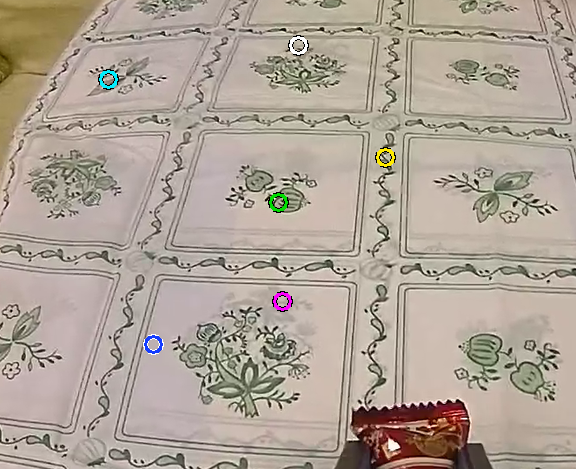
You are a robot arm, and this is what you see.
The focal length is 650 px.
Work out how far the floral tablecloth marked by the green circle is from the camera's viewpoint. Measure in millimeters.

293mm

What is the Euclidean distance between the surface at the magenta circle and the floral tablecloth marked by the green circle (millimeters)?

54mm

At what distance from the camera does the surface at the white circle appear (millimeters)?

372mm

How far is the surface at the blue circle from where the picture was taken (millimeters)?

252mm

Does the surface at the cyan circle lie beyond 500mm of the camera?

no

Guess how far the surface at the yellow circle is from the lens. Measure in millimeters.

303mm

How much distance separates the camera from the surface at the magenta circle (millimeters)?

258mm

